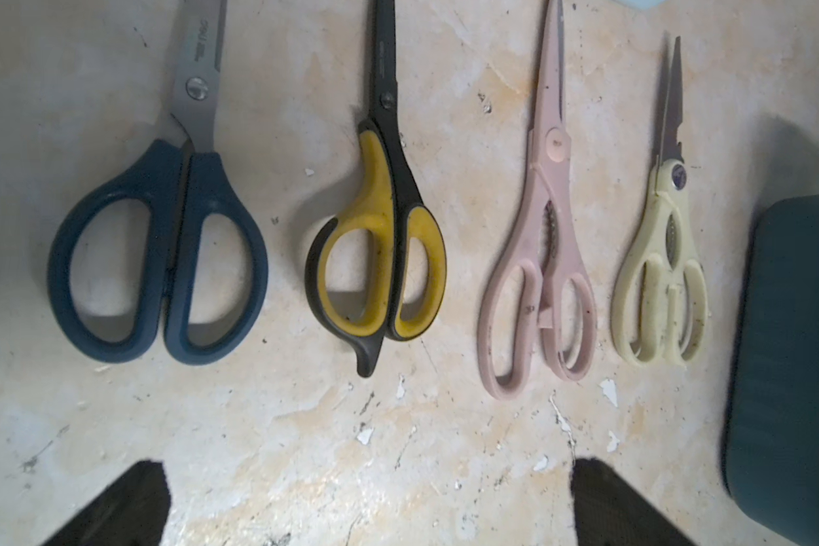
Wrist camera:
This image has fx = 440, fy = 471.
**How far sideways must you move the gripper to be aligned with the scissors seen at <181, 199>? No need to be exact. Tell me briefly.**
7cm to the left.

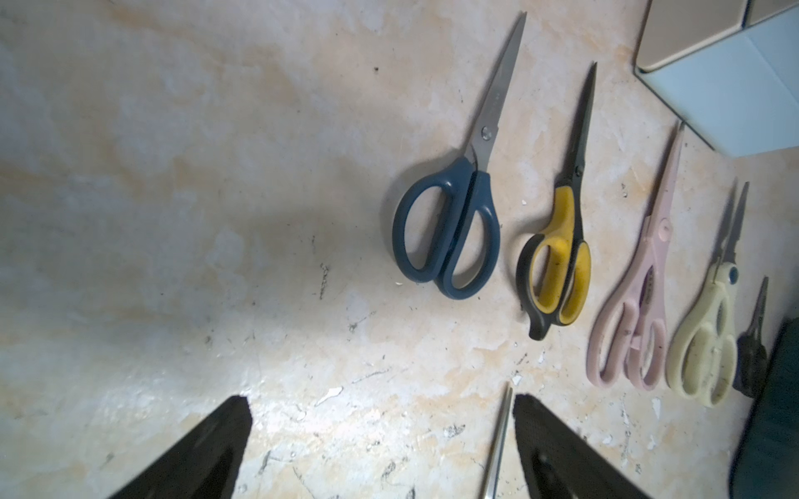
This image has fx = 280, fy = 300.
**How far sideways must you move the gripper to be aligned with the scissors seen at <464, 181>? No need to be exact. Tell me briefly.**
4cm to the right.

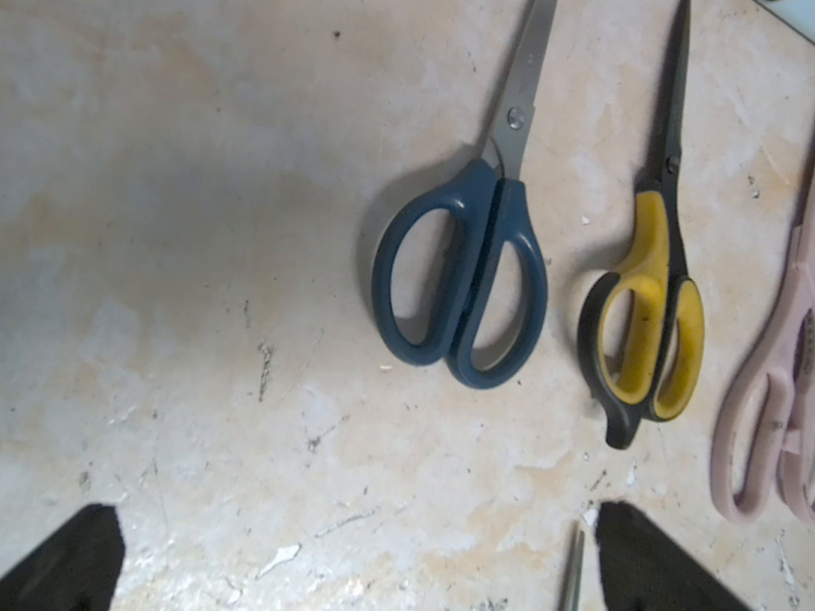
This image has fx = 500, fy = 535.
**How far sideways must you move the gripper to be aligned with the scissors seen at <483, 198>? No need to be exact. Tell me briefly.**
4cm to the right.

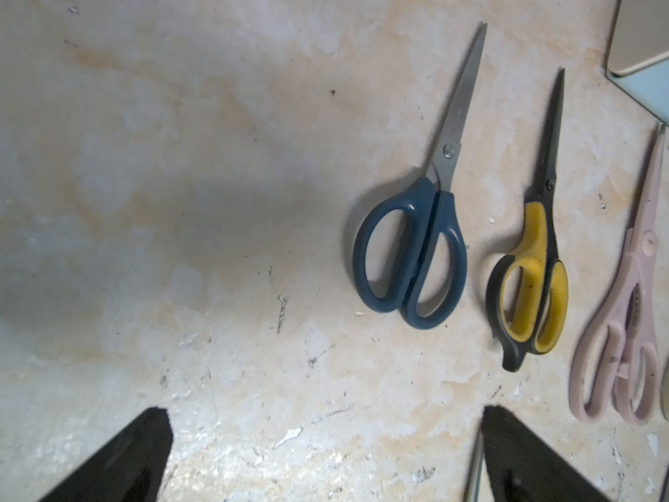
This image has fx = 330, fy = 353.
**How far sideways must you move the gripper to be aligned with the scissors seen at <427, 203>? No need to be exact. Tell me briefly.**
5cm to the right.

